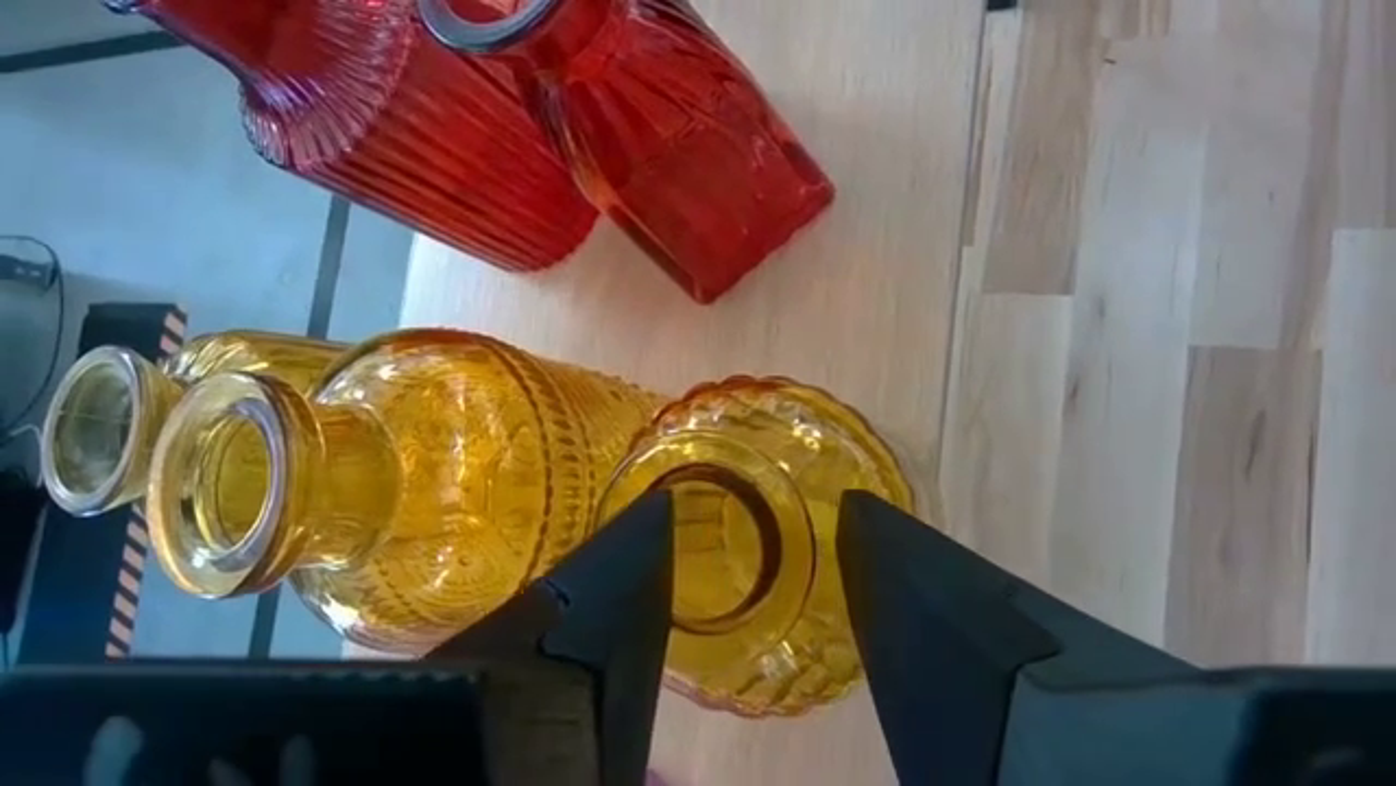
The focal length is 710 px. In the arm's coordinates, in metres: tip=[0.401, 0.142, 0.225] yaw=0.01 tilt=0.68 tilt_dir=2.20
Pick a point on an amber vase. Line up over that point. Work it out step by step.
Amber vase: pixel (751, 536)
Where the gripper would land: (767, 523)
Offset right in the image ≈ 0.000 m
Offset up in the image ≈ -0.002 m
Image right, in the arm's axes = (cos(yaw), sin(yaw)) = (cos(0.01), sin(0.01)) = (1.000, 0.010)
Image up, in the arm's axes = (-sin(yaw), cos(yaw)) = (-0.010, 1.000)
Move = offset right * image right + offset up * image up = 0.000 * (1.000, 0.010) + (-0.002) * (-0.010, 1.000) = (0.000, -0.002) m
Target = tip + move = (0.401, 0.142) + (0.000, -0.002) = (0.401, 0.140) m
Length of the move = sqrt(0.000^2 + (-0.002)^2) = 0.002 m
Lined up to begin with (within 0.02 m)? 0.002 < 0.02, so yes
